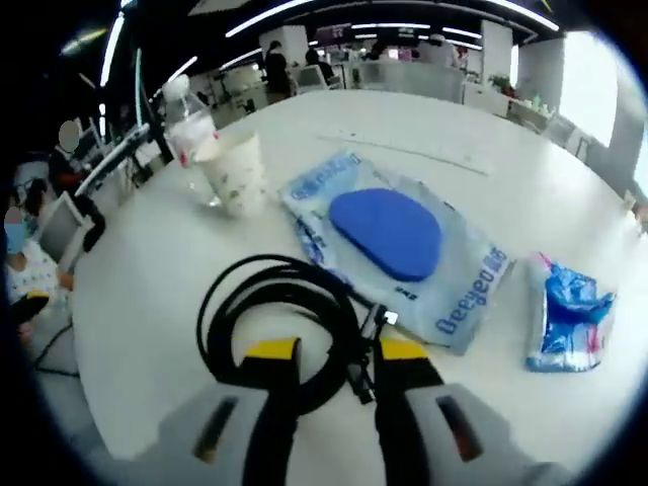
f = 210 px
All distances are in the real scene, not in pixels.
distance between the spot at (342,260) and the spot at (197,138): 0.202 m.
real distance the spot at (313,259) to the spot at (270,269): 0.034 m.
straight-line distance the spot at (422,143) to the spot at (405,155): 0.065 m.
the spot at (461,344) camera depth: 0.095 m.
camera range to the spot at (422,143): 0.303 m.
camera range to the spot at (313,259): 0.162 m.
